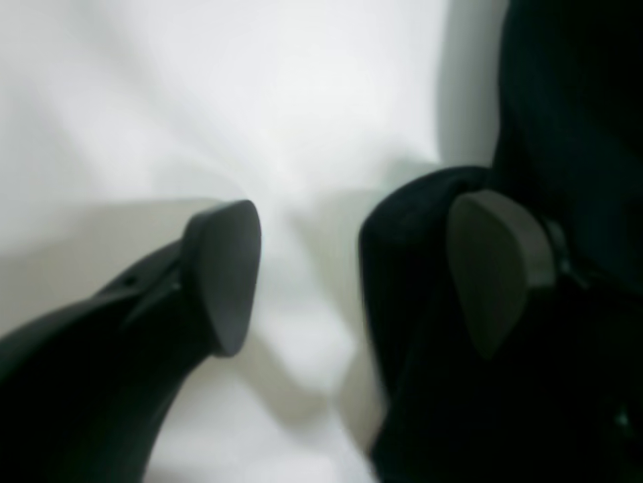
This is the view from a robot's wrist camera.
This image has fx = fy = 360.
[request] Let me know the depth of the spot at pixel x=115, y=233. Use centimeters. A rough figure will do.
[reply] 13
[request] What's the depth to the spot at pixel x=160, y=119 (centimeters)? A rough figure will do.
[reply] 13
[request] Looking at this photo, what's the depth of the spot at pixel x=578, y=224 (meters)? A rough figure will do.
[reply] 0.10
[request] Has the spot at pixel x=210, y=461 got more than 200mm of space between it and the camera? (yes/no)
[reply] No.
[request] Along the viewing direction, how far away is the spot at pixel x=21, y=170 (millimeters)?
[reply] 129
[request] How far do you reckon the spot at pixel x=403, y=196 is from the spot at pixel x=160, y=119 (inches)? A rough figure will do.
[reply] 3
